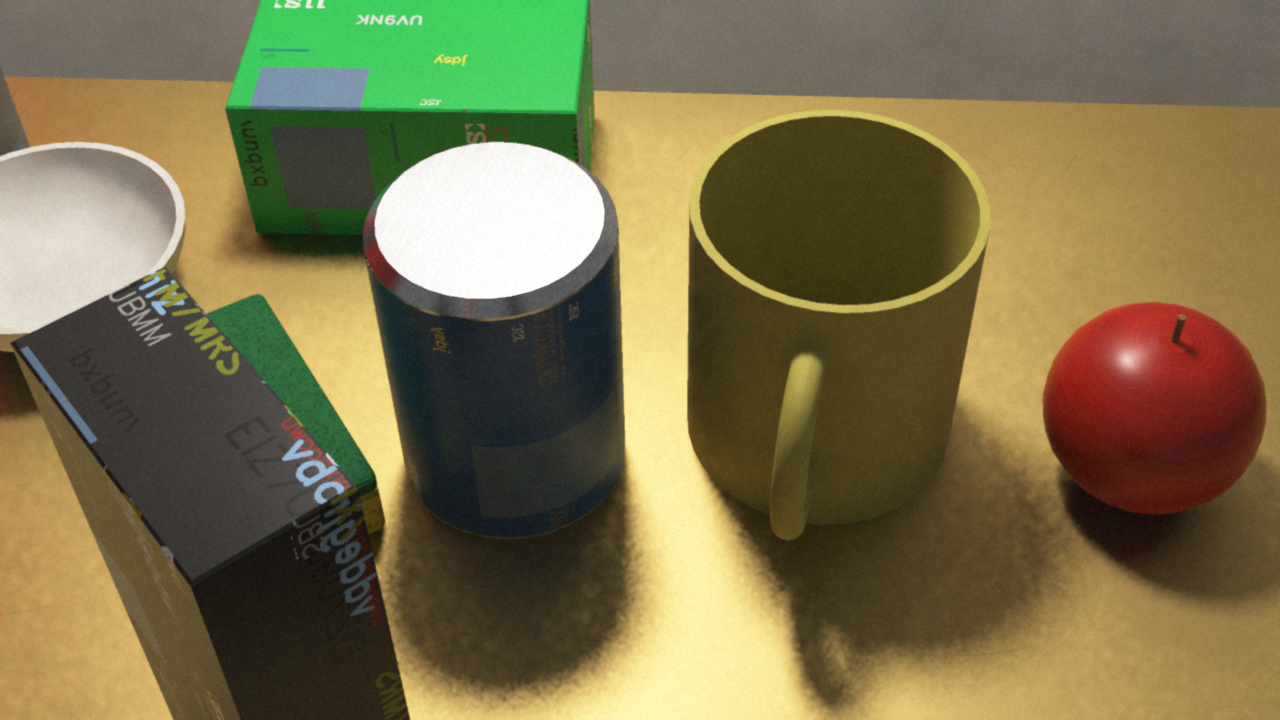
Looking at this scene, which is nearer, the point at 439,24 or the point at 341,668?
the point at 341,668

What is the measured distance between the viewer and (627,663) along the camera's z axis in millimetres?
503

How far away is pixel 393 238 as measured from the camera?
47.1 centimetres

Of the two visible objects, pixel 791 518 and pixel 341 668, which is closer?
pixel 341 668

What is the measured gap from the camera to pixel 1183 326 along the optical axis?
49.9 centimetres

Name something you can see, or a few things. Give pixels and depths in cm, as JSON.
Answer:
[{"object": "can", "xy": [501, 335], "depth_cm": 46.0}, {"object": "box", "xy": [398, 96], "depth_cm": 59.1}]

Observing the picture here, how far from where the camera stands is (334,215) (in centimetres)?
62.5

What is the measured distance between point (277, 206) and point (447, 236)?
17.3cm

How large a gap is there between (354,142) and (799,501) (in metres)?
0.228

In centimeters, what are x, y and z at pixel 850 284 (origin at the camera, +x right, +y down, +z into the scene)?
(7.3, -2.6, 57.5)

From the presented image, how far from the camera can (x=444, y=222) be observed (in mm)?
476

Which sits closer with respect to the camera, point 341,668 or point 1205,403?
point 341,668

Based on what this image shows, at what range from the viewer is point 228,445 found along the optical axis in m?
0.344

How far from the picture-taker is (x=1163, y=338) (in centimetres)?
50.5

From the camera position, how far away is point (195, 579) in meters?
0.321

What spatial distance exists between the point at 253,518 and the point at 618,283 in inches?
7.17

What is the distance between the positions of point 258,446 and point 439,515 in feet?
0.636

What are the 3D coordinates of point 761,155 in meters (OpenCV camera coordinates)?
(0.039, -0.065, 0.527)
